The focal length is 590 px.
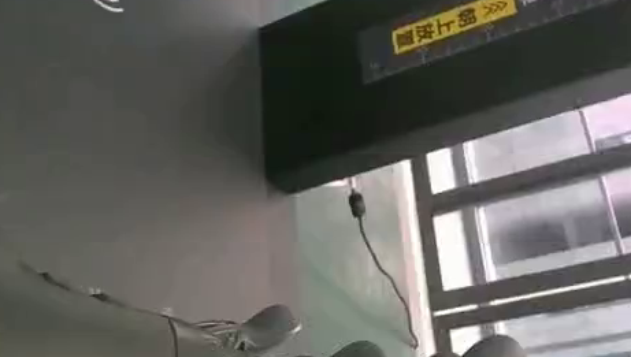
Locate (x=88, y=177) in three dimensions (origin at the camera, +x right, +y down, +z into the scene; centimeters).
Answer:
(-10.7, 0.0, 29.0)

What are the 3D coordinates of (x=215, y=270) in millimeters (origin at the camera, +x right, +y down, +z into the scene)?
(-59, 56, 361)

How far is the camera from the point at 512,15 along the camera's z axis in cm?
38.7

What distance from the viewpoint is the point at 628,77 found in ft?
1.13

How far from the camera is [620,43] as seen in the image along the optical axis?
0.34 meters

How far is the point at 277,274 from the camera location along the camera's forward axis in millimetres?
425

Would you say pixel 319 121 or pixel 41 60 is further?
pixel 319 121

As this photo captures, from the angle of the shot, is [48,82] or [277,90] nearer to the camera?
[48,82]

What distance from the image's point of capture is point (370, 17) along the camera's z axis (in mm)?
446

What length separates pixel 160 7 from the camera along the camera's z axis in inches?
15.06

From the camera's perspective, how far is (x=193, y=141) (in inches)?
14.77

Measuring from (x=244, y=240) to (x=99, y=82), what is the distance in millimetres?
137

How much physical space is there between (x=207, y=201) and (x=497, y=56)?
0.21 metres

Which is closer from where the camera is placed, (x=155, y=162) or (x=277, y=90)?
(x=155, y=162)

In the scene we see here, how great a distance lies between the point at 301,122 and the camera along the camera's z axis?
443mm

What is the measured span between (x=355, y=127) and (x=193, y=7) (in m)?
0.14

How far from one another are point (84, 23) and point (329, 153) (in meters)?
0.18

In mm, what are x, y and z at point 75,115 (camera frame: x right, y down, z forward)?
(-113, -30, 294)

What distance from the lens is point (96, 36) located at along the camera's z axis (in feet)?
1.06

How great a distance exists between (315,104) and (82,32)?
0.18 m

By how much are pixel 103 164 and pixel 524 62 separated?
0.26 meters
